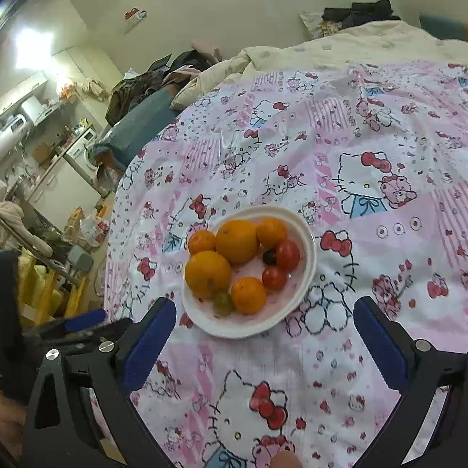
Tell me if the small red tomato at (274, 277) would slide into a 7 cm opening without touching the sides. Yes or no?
yes
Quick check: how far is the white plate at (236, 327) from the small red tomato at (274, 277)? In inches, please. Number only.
3.0
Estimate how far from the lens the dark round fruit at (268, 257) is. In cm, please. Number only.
29.9
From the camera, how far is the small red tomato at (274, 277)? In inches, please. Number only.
10.3
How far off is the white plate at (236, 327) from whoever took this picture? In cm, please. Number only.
25.0
